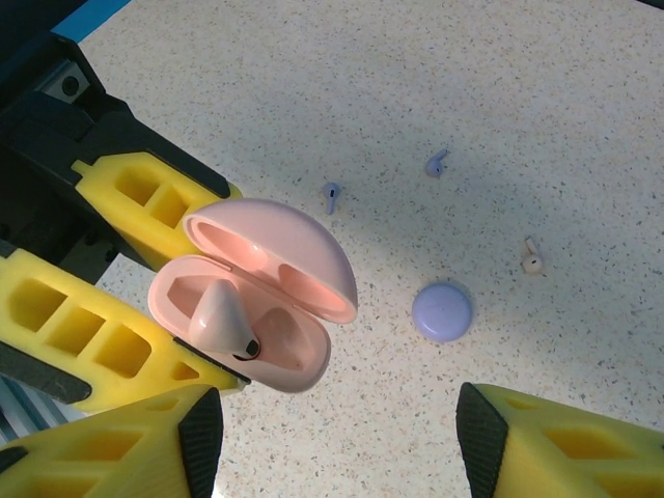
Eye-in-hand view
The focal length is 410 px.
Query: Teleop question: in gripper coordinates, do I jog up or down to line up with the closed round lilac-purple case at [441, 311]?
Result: down
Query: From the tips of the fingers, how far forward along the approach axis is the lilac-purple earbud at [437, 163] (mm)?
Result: 327 mm
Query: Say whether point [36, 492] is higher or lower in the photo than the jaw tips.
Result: lower
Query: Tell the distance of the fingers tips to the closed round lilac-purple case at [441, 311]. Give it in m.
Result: 0.258 m
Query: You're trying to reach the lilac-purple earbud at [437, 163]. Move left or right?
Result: right
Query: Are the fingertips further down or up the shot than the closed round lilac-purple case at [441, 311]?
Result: down
